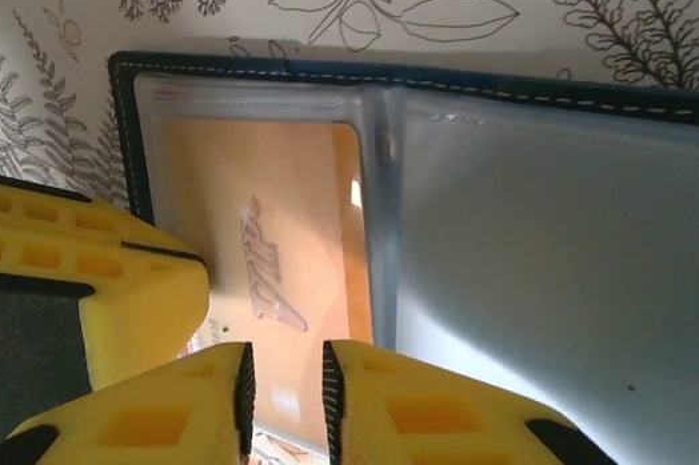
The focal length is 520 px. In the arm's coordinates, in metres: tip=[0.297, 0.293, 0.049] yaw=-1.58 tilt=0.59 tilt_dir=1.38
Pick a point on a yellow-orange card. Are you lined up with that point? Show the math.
Yellow-orange card: at (274, 232)
Spot straight below the gripper: (349, 298)
Gap right in the image ≈ -0.020 m
Gap up in the image ≈ 0.011 m
Image right, in the arm's axes = (cos(yaw), sin(yaw)) = (cos(-1.58), sin(-1.58)) = (-0.009, -1.000)
Image up, in the arm's axes = (-sin(yaw), cos(yaw)) = (1.000, -0.009)
Move = gap right × image right + gap up × image up = -0.020 × (-0.009, -1.000) + 0.011 × (1.000, -0.009) = (0.011, 0.020) m
Target = tip + move = (0.297, 0.293) + (0.011, 0.020) = (0.308, 0.313) m
Distance to move = √(0.011² + 0.020²) = 0.023 m
Lined up (within 0.02 m)? 0.023 ≥ 0.02, so no
